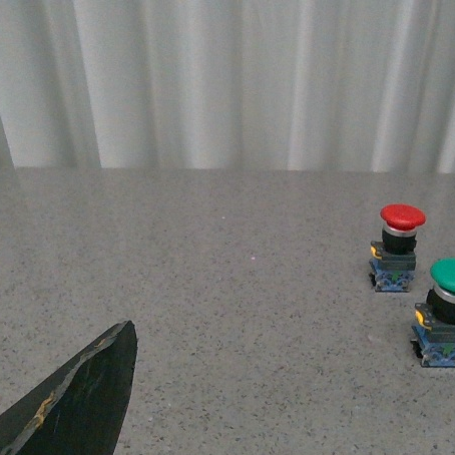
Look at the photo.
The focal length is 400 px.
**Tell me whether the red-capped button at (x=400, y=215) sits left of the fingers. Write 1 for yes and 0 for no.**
0

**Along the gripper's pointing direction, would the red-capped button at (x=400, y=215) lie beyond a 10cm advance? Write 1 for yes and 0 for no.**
1

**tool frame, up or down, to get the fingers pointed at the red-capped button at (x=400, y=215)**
down

